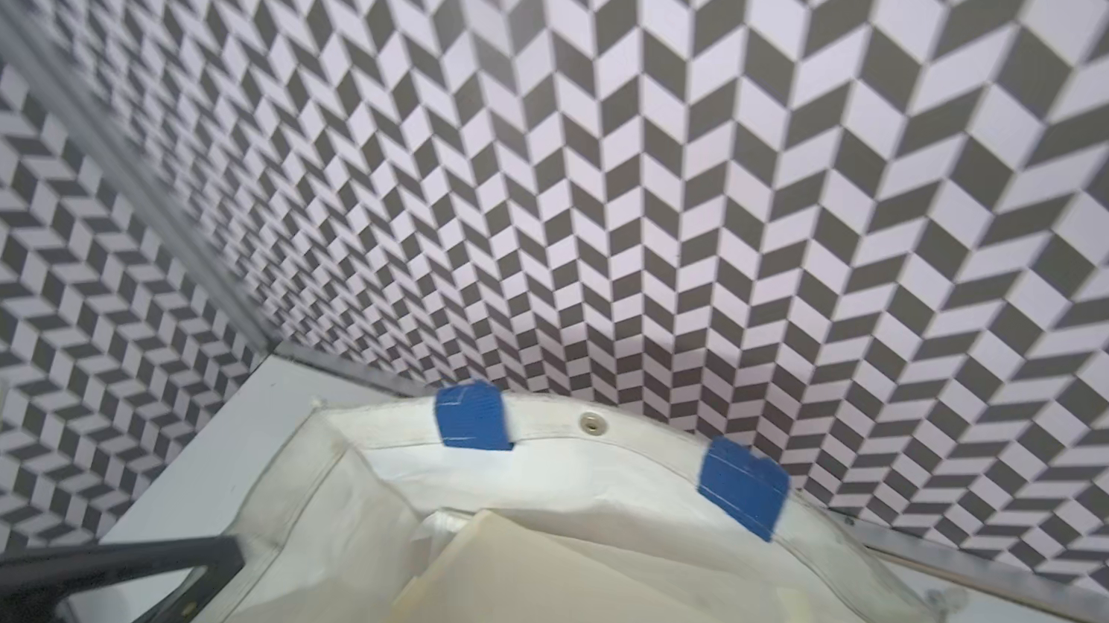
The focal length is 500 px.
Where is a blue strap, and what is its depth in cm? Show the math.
Pixel: (743, 482)
Edges: (729, 514), (757, 457)
Size in pixels = sqrt((757 - 729)**2 + (514 - 457)**2) = 64 px
Real size ~ 2.9 cm
Depth = focal length * real size / size in pixels = 500 * 2.9 / 64 = 22.7 cm
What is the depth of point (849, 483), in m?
0.40
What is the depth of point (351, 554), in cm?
29.7
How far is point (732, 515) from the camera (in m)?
0.24
